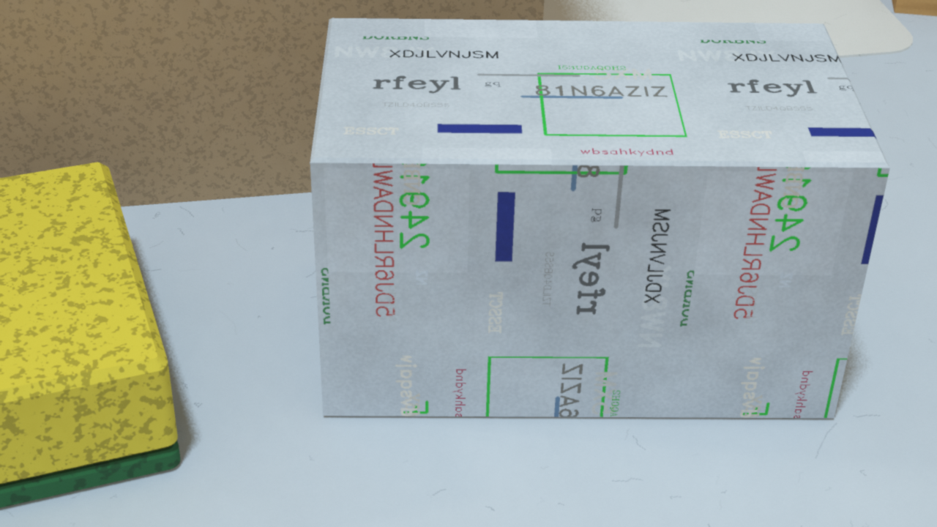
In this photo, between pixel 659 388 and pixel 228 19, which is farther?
pixel 228 19

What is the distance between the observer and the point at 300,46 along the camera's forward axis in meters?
0.40

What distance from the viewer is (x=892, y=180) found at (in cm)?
43.5

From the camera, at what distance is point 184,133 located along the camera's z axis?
1.329 ft

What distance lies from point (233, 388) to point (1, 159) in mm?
103

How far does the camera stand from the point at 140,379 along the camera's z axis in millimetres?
312

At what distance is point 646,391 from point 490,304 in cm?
4.5

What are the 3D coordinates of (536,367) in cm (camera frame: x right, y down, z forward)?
(1.6, 2.4, 33.8)

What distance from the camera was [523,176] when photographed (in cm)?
30.7

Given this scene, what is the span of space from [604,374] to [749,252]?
1.78 inches

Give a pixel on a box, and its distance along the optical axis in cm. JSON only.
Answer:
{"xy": [588, 218], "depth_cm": 31.3}

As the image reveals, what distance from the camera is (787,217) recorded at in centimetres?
31.4

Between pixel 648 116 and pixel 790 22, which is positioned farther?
pixel 790 22

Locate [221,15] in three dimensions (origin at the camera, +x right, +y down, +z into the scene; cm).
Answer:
(-6.5, -6.5, 38.6)

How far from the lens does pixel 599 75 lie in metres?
0.34

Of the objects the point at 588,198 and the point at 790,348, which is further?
the point at 790,348

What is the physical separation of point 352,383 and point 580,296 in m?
0.06

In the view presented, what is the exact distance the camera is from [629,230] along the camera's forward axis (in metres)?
0.32
